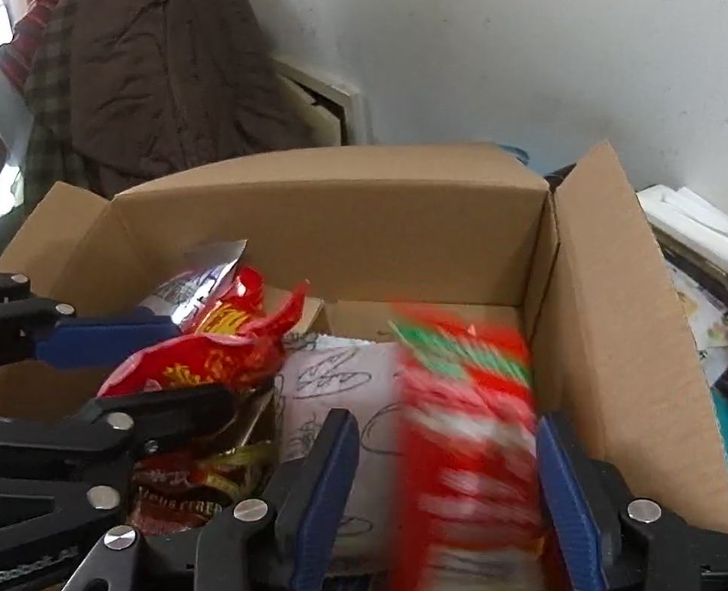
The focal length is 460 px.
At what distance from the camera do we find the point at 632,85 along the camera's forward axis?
1.033 ft

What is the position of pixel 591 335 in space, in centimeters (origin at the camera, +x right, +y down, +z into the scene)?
(7.2, 1.3, 13.5)

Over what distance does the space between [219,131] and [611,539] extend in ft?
2.441

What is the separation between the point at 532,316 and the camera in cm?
22.1

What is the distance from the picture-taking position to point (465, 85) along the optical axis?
0.505m

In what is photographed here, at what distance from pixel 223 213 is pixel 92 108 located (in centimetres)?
48.4

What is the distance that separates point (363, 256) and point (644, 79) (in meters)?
0.286

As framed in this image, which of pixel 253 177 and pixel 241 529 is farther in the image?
pixel 253 177

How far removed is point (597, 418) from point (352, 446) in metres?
0.072

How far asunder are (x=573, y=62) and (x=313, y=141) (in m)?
0.579

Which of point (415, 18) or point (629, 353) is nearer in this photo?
point (629, 353)

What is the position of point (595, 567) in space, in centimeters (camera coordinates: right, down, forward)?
(3.6, 4.5, 5.9)

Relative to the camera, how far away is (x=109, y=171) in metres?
0.587

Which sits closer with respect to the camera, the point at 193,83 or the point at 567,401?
the point at 567,401

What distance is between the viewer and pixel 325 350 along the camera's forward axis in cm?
16.6

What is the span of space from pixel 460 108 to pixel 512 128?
8.7 cm

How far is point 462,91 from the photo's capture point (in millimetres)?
514

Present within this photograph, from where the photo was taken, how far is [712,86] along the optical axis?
249 mm

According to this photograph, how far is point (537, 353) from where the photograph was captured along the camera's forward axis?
204 millimetres

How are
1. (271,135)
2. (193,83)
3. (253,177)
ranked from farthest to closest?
1. (271,135)
2. (193,83)
3. (253,177)

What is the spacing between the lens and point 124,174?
0.603m

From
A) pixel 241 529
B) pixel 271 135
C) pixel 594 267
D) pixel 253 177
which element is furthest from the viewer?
pixel 271 135

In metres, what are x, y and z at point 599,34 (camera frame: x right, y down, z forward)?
(0.194, -0.232, 0.317)
